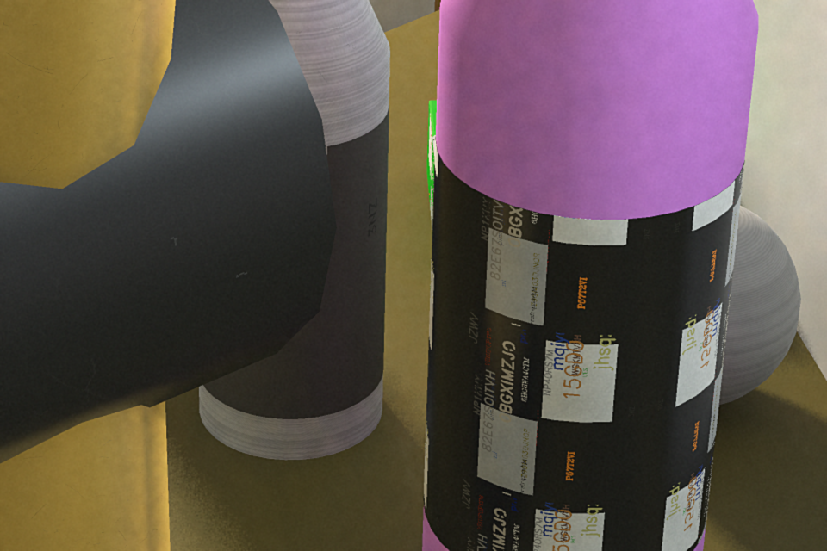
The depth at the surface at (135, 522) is 52 cm.
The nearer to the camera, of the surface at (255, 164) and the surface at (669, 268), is the surface at (255, 164).
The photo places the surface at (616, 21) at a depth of 55 cm.
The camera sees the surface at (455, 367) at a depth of 61 cm.
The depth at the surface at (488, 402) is 61 cm.
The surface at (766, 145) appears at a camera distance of 83 cm.
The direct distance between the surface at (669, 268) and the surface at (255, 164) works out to 14 cm.
